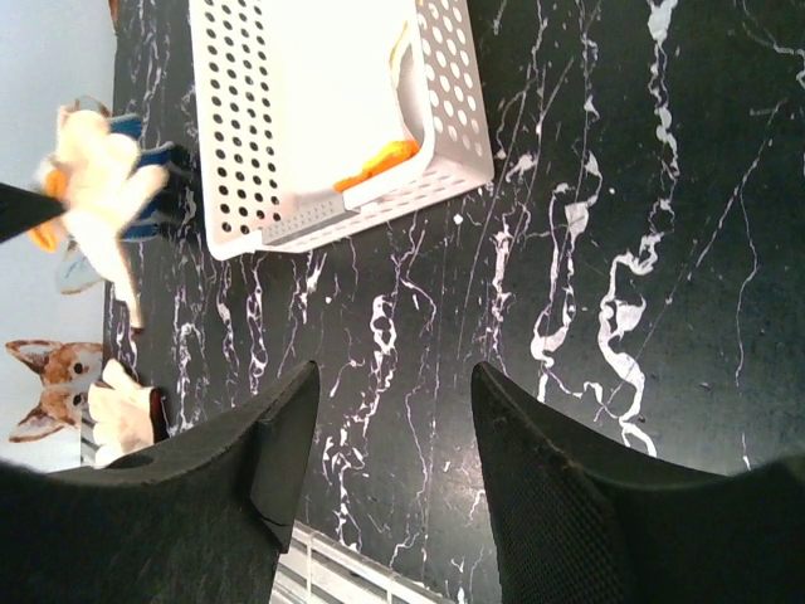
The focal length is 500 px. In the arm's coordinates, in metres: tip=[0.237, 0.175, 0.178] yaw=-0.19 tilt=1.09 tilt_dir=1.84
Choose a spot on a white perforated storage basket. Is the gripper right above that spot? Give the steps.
White perforated storage basket: at (260, 147)
Spot straight below the gripper: (589, 357)
Offset right in the image ≈ -0.255 m
Offset up in the image ≈ 0.168 m
Image right, in the arm's axes = (cos(yaw), sin(yaw)) = (cos(-0.19), sin(-0.19)) = (0.982, -0.189)
Image up, in the arm's axes = (-sin(yaw), cos(yaw)) = (0.189, 0.982)
Move = offset right × image right + offset up × image up = -0.255 × (0.982, -0.189) + 0.168 × (0.189, 0.982) = (-0.219, 0.213) m
New position = tip + move = (0.237, 0.175) + (-0.219, 0.213) = (0.018, 0.388) m
Length of the move = √((-0.219)² + 0.213²) = 0.305 m
Lined up (within 0.02 m)? 0.305 ≥ 0.02, so no
